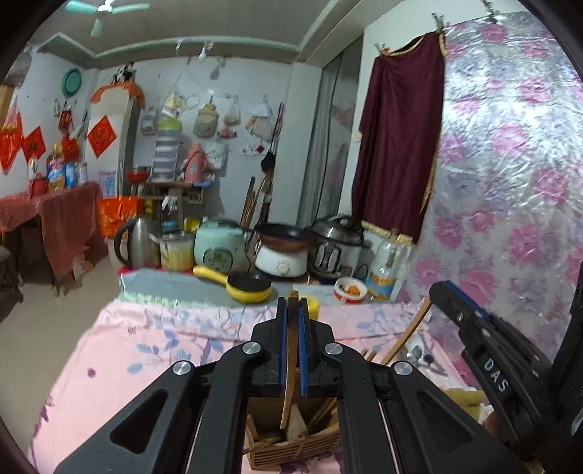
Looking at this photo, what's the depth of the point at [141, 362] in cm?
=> 36.0 cm
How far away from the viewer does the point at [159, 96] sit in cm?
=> 169.3 cm
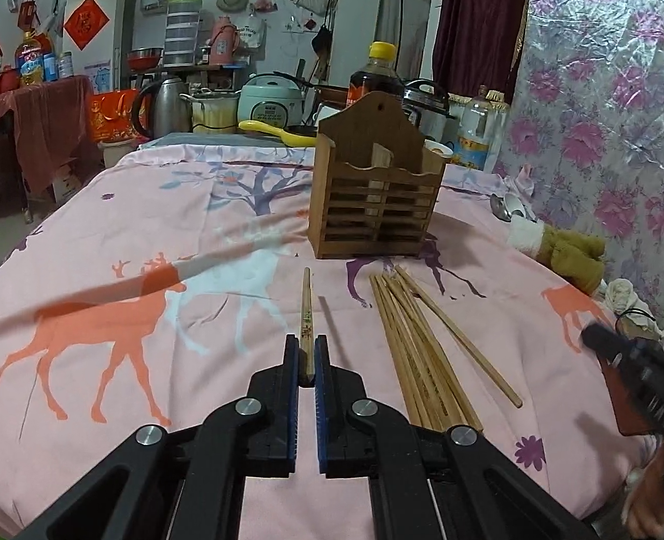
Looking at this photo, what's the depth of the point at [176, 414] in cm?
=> 18.7 cm
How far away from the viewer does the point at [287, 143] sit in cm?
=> 78.5 cm
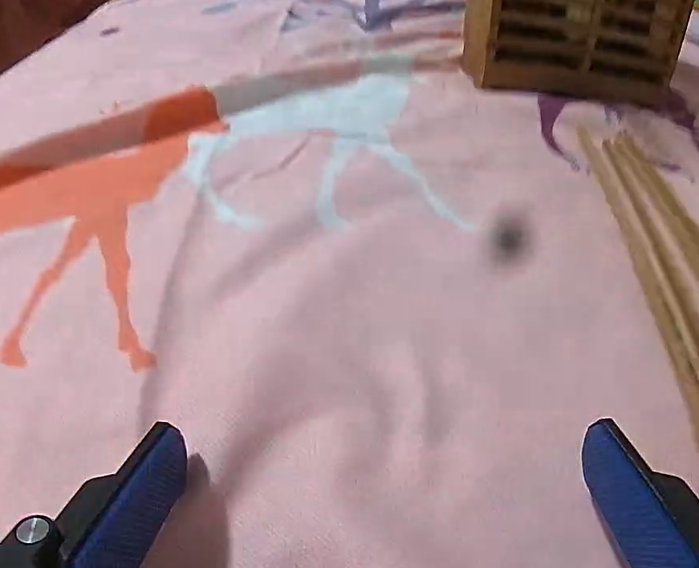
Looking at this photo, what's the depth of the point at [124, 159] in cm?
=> 22.8 cm
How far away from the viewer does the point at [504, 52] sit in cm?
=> 27.0 cm
